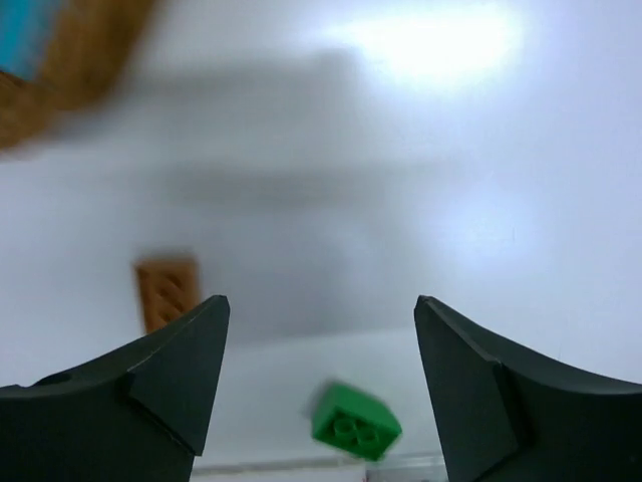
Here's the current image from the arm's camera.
Prompt: Who's farther from the camera here, pixel [276, 253] or pixel [229, 37]? Tell me briefly.
Response: Farther: pixel [276, 253]

Prompt: Does the camera see pixel [12, 269] from a shorter distance than pixel [528, 93]? Return a boolean.
Response: False

Prompt: Which is the more faraway one, pixel [323, 418] or pixel [383, 108]? Tell me briefly.
Response: Pixel [323, 418].

Prompt: So how far away from us is pixel [461, 222] in this picture (centimetres)? Answer in a sentence.
Response: That's 20.9 cm.

Prompt: How far apart are pixel [528, 93] and pixel [276, 253] in real space, point to point (centimetres)? Tell me briefly.
Response: About 14.7 cm.

Prompt: How far would I have to move to get from pixel [229, 37] to pixel [461, 222] in a straight line (centimetres)? Tell me briefly.
Response: About 14.4 cm, straight-line.

